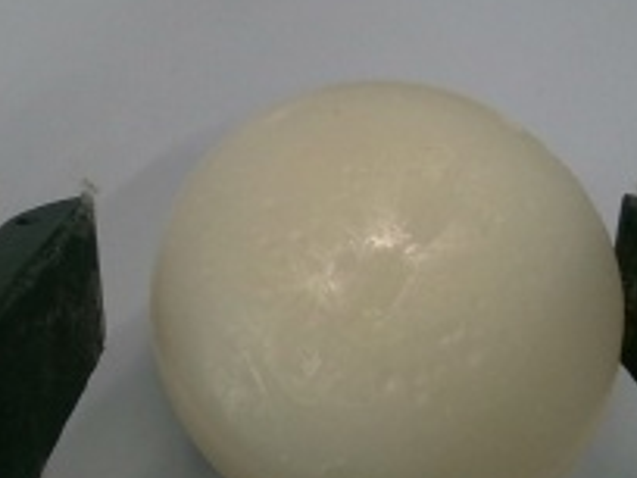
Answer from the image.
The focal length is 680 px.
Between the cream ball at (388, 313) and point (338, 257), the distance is ten millimetres.
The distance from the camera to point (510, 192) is ninety-five millimetres.
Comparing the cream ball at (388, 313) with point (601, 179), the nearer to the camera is the cream ball at (388, 313).
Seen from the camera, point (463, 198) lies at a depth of ninety-four millimetres.
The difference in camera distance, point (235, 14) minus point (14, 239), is sixty-nine millimetres.
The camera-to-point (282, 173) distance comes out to ninety-five millimetres.
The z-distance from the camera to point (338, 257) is ninety millimetres.
